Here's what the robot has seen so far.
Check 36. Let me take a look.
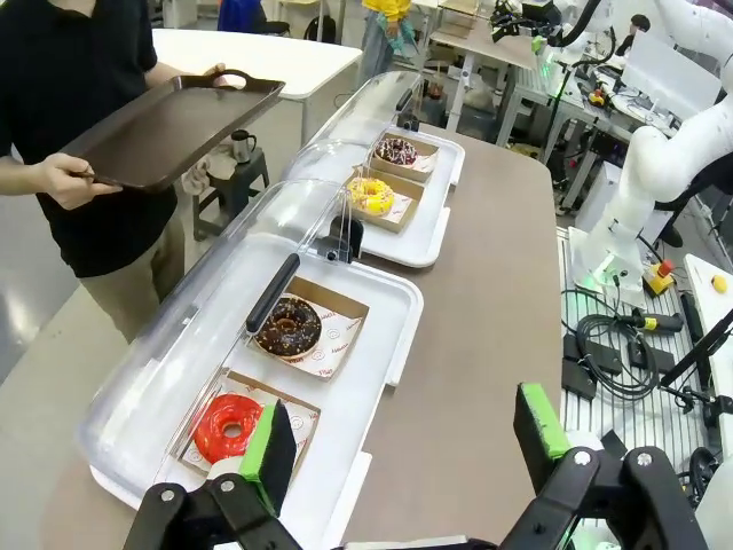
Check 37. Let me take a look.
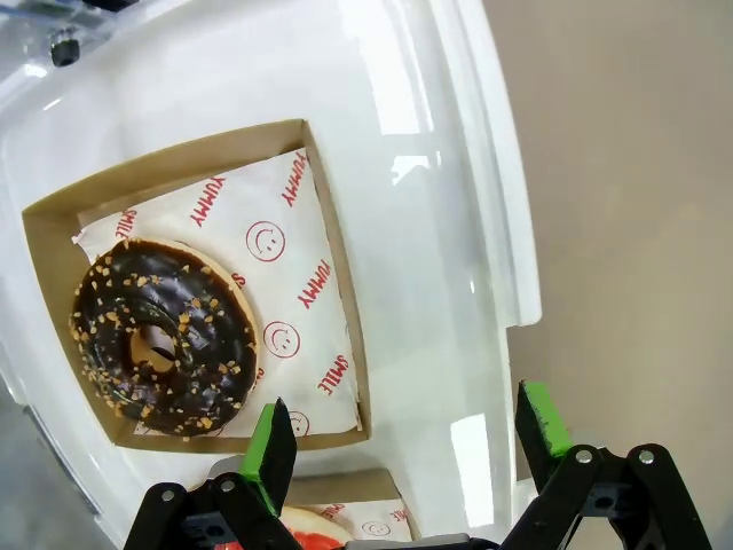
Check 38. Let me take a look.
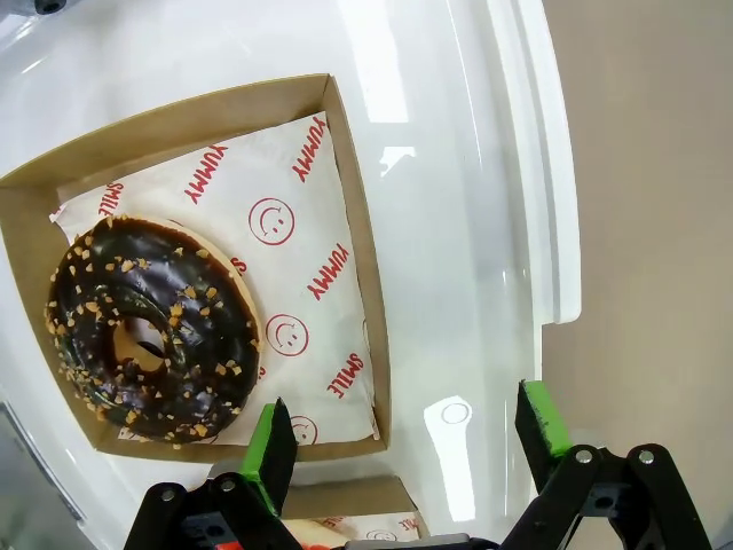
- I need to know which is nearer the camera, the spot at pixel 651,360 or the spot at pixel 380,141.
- The spot at pixel 380,141
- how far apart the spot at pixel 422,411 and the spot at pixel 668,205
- 0.5 feet
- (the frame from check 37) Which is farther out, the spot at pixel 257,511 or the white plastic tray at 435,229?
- The white plastic tray at 435,229
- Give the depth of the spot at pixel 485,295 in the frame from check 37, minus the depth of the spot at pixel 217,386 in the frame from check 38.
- 0.1 feet
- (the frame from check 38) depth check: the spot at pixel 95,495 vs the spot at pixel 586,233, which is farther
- The spot at pixel 95,495
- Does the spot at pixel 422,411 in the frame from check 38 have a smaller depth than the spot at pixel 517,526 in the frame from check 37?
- No
